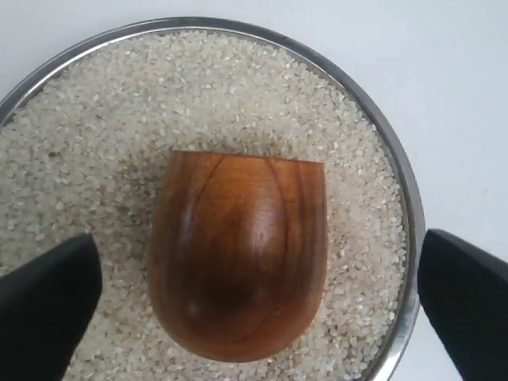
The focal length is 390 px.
Estimate the wooden cup's real width, not how big it looks in the image. Tell me briefly.
2.6 inches
What depth would a depth sensor at the camera report for the wooden cup? Tell me briefly.
Looks like 5.1 inches.
